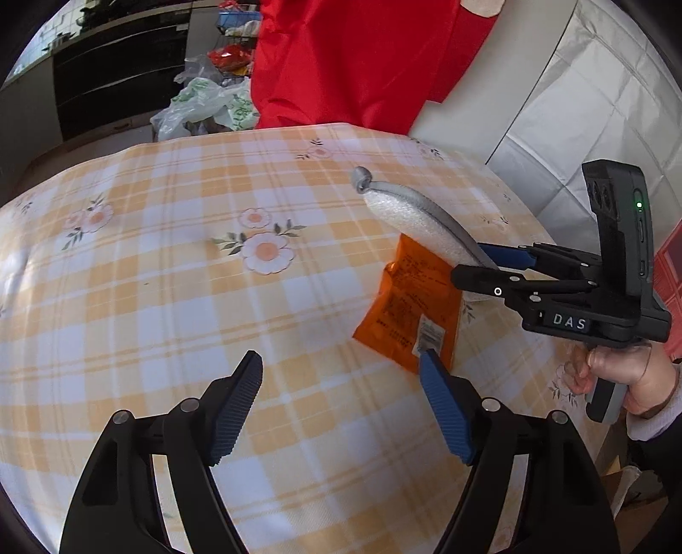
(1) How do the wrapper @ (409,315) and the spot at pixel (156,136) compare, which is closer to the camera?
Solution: wrapper @ (409,315)
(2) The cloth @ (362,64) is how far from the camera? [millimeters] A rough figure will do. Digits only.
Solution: 254
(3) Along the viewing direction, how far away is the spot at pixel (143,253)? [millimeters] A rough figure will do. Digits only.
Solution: 158
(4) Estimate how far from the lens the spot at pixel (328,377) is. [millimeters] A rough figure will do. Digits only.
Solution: 151
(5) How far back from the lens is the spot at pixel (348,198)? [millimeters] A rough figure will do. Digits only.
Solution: 253
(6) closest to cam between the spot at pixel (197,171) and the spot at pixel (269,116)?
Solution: spot at pixel (197,171)
